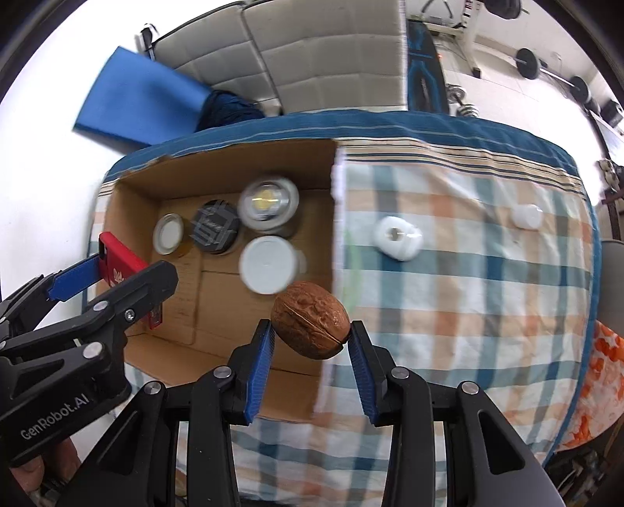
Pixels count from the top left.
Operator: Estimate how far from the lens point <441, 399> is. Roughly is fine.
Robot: Maybe 6 centimeters.
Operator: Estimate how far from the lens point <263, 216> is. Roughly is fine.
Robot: Maybe 25 centimeters.
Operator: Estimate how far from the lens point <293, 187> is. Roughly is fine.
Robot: Maybe 26 centimeters.
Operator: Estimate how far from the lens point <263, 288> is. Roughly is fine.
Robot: Maybe 26 centimeters.
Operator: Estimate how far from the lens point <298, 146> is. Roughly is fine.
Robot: Maybe 21 centimeters.
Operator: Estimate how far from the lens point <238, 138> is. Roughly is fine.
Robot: Maybe 34 centimeters.
